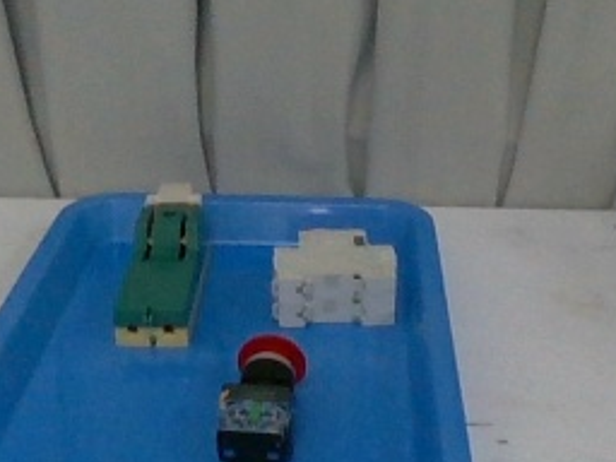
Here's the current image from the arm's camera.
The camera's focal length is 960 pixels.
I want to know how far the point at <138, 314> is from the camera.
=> 56.3cm
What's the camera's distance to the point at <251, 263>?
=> 66.7cm
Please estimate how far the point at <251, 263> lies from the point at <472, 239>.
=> 16.5cm
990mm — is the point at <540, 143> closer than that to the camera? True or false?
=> true
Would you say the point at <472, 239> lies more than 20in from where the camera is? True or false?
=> true
